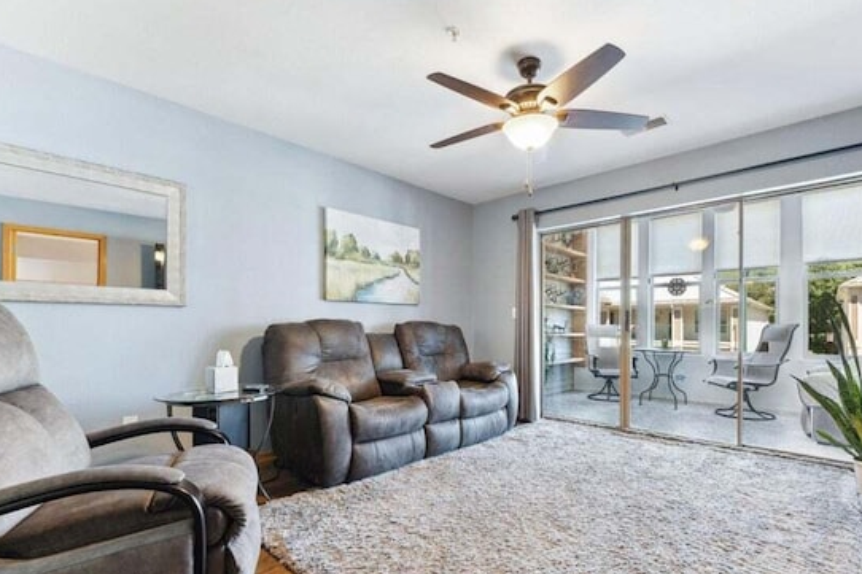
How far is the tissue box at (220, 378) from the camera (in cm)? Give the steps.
Endpoints: (205, 379), (238, 379)
True size ≈ 19.9 cm
Size in the image = 238 − 205 = 33 px
Focal length ≈ 440 px
Distance from the camera = focal length × true size / size in the image = 440 × 19.9 / 33 = 265.3 cm
